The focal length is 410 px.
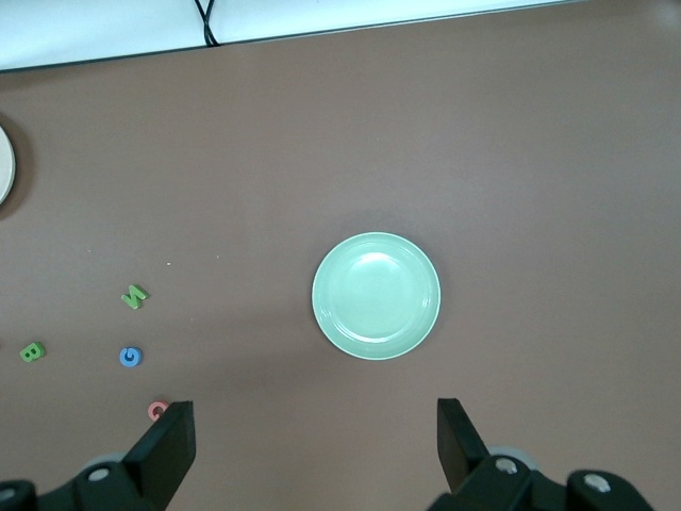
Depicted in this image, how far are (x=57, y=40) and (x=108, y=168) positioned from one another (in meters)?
0.211

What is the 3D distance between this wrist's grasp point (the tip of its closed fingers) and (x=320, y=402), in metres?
0.532

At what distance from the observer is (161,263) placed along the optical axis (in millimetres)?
666

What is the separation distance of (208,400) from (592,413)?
0.621 metres

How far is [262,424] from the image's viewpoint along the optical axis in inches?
26.29

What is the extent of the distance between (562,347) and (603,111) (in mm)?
381

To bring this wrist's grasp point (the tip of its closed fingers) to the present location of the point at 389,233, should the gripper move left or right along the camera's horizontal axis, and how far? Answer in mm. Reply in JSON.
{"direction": "right", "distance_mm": 83}

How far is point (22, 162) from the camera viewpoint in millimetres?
669

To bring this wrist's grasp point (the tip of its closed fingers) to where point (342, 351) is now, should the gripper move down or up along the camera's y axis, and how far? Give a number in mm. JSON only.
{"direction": "down", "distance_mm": 92}

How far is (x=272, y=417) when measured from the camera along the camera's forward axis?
66.7 centimetres

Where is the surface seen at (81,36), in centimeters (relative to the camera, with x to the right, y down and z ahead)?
(-41.3, -34.8, 64.4)

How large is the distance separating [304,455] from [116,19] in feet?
2.458

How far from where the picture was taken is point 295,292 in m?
0.663

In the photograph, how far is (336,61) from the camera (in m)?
0.655

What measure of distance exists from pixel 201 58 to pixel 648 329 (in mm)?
839

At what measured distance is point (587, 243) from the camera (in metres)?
0.651

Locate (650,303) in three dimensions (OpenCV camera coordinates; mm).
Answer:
(491, 75, 650)

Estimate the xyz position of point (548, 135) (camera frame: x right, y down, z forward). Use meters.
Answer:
(0.327, -0.193, 0.650)

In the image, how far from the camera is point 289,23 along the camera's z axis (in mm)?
649

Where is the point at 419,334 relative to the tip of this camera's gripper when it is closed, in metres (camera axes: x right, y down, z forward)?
(0.130, 0.061, 0.475)

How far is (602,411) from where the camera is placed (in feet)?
2.150

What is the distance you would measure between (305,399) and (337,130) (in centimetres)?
43.6
